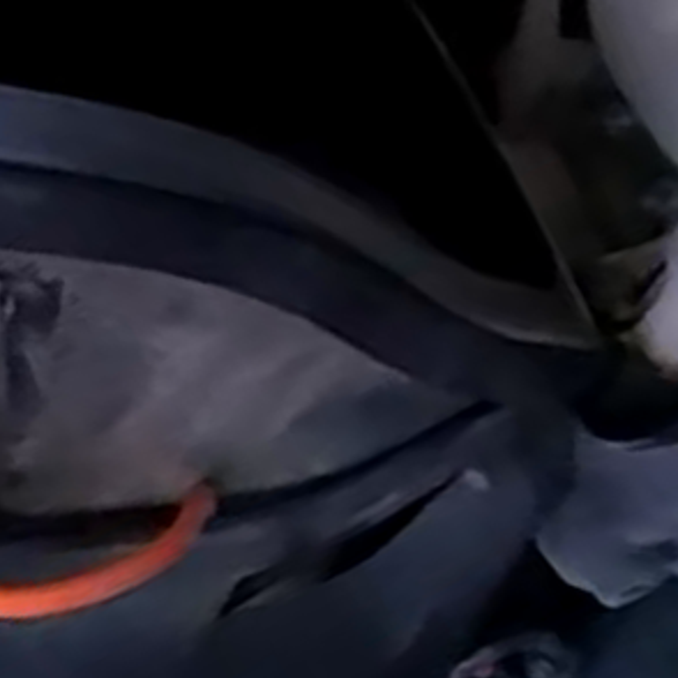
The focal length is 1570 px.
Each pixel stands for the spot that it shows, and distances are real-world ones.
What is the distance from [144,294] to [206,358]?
0.03m

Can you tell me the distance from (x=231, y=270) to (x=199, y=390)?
5.2cm

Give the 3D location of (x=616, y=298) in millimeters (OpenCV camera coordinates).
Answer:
(75, -11, 424)

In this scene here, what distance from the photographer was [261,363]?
273 millimetres

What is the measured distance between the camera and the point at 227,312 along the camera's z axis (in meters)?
0.25

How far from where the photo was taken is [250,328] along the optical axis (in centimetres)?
26.1

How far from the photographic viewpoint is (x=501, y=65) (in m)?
0.47

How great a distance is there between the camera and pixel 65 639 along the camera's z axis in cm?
29.5

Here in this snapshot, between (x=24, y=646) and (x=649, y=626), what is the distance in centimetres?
35.9

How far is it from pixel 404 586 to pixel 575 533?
0.389ft

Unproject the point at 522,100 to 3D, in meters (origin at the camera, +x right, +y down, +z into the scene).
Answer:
(0.053, -0.068, 0.460)

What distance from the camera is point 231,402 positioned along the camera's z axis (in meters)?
0.28

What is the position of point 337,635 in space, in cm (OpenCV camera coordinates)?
(0.0, 7.4, 38.8)

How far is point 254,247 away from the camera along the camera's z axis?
0.730ft

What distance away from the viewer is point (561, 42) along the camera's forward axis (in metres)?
0.45

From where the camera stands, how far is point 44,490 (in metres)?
0.27
